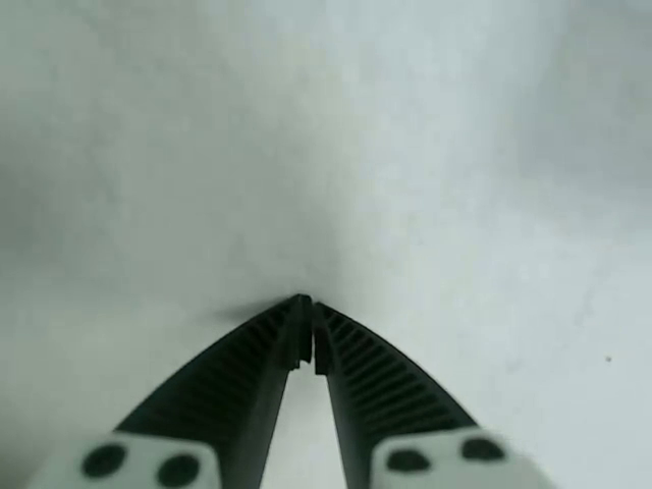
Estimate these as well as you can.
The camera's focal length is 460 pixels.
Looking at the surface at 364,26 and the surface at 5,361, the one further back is the surface at 5,361.
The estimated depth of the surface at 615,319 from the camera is 5in.
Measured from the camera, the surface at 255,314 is 5in away.
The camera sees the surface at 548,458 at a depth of 5in.
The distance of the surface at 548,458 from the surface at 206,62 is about 5in.
